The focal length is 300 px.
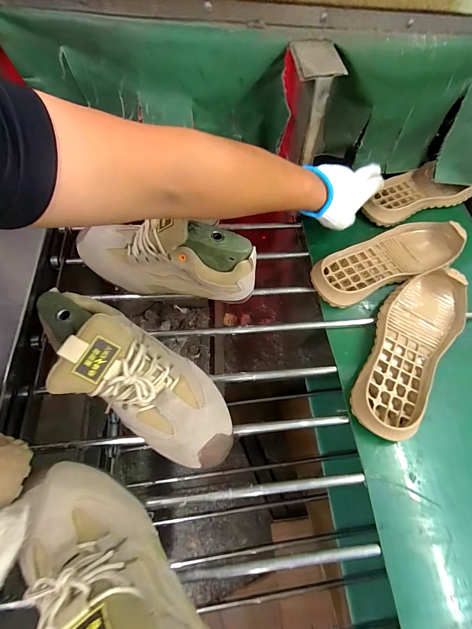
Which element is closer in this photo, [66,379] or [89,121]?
[89,121]

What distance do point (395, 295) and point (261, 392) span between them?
0.401 metres

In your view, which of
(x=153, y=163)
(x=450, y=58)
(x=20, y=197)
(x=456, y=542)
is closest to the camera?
(x=20, y=197)

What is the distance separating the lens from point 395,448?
37.4 cm

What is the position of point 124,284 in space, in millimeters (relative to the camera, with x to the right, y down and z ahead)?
(-163, -45, 464)

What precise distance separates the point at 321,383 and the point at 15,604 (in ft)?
1.999

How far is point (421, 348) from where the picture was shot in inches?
16.98

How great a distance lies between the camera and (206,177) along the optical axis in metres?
0.270

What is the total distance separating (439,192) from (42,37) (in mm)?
694

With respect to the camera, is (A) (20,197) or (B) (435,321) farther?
(B) (435,321)

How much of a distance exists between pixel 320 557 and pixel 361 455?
4.67 inches

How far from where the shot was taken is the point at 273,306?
74.3cm

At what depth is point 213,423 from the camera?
33.6 cm

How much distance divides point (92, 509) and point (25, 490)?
0.064 m

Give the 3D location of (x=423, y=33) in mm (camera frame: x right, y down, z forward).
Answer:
(269, -402, 413)

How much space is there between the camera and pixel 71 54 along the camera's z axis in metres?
0.420

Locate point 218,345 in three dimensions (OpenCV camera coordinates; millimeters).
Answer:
(-36, 70, 696)

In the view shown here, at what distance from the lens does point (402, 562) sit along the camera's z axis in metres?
0.318

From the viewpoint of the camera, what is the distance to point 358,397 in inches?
15.38

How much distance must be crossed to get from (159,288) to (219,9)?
369 millimetres

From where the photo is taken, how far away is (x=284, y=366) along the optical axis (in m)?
0.676

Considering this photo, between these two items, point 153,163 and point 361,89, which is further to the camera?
point 361,89

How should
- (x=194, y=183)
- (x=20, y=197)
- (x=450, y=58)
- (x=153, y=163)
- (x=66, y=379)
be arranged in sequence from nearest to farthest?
(x=20, y=197), (x=153, y=163), (x=194, y=183), (x=66, y=379), (x=450, y=58)
